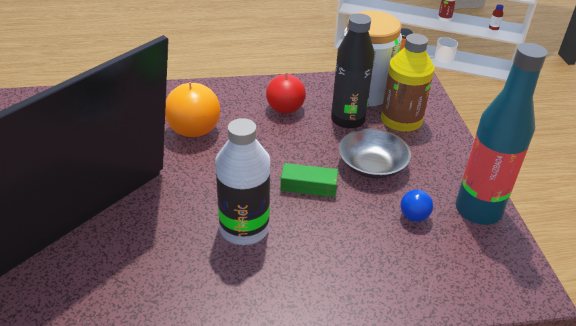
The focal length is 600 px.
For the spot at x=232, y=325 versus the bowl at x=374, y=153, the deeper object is the bowl at x=374, y=153.
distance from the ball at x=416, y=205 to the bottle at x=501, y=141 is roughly 0.125 meters
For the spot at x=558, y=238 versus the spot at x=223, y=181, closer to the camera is the spot at x=223, y=181.
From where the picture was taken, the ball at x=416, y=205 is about 0.726 meters away.
